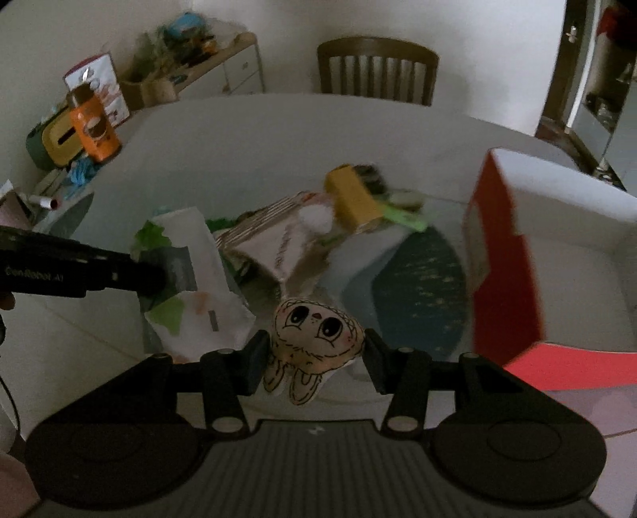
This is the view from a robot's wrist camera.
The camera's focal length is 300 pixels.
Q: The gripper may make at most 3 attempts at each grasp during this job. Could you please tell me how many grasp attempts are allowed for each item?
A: At most 3 attempts
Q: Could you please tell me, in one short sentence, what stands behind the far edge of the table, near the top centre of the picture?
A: It is a wooden chair with a slatted back.
Q: Please report the distance between the lens and the red box near 506,259. Answer in centimeters.
A: about 20.7 cm
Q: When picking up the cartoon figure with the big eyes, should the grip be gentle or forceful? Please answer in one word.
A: Gentle
Q: Relative to the camera, is the little bunny plush near 317,331 farther off than the yellow box near 352,195? (Y/N)
A: N
Q: For this image, determine the depth of the wooden chair near 376,72. Answer in centimeters.
A: about 95.1 cm
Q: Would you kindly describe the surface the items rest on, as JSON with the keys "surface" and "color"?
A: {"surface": "table", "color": "white"}
